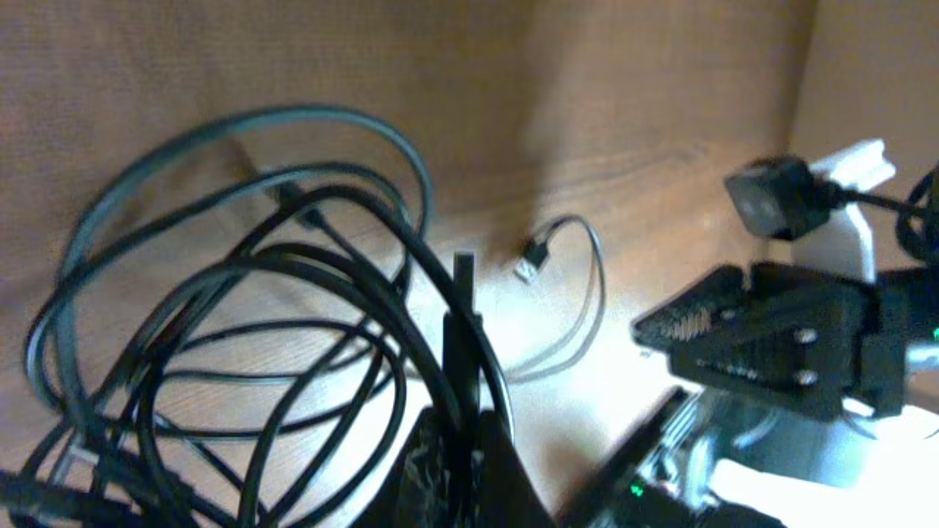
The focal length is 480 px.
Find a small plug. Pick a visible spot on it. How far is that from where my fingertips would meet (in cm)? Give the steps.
Where the fingertips would meet: pixel (465, 433), depth ≈ 9.5 cm
Small plug: pixel (530, 264), depth ≈ 32.7 cm
Ahead = object depth - fingertip depth = 32.7 - 9.5 = 23.2 cm
Right of the fingertips ≈ 4.2 cm
Down from the fingertips ≈ -3.4 cm
Straight-line distance = √(ahead² + right² + down²) = √(23.2² + 4.2² + (-3.4)²) = 23.8 cm
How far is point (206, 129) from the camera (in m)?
0.169
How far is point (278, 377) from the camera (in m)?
0.210
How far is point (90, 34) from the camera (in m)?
0.141
